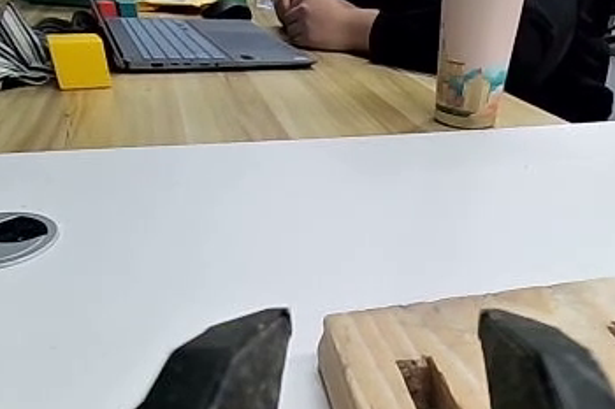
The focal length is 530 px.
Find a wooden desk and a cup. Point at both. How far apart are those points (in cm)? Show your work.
Wooden desk: pixel (111, 111), depth ~ 46.5 cm
Cup: pixel (487, 16), depth ~ 47.1 cm
Offset across the image ~ 34.1 cm
Depth offset = 47.1 - 46.5 = 0.6 cm
Total distance = sqrt(offset across the image**2 + depth offset**2) = sqrt(34.1**2 + 0.6**2) = 34.1 cm
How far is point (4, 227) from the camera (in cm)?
28.0
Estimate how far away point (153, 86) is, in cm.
53.4
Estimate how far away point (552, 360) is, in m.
0.074
